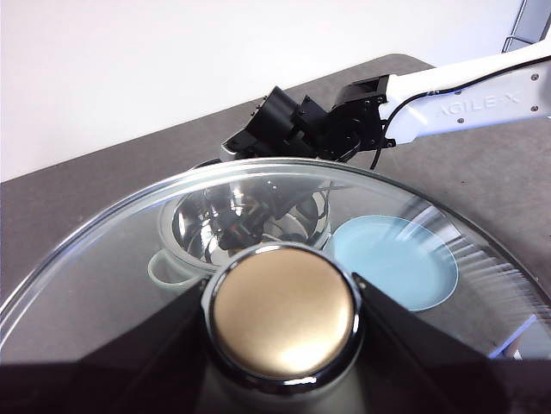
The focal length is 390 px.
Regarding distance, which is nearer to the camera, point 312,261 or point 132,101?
point 312,261

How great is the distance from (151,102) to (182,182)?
75.2 centimetres

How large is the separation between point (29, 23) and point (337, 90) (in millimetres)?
694

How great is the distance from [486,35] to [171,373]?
5.669ft

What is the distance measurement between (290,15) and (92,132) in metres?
0.53

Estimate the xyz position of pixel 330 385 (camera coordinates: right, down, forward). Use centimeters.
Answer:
(1.1, 4.0, 8.7)

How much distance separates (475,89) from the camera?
0.39m

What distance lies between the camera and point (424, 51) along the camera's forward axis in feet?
4.29

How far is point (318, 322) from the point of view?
0.306 feet

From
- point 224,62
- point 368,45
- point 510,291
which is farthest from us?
point 368,45

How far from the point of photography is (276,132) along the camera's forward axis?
1.529ft

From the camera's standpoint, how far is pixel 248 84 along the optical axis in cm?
99.5

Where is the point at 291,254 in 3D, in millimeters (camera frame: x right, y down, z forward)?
(3, 13, 108)

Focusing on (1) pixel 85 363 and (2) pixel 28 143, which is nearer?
(1) pixel 85 363

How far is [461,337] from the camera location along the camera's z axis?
533 millimetres

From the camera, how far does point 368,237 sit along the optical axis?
0.49 metres

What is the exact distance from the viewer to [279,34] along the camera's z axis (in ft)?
3.16
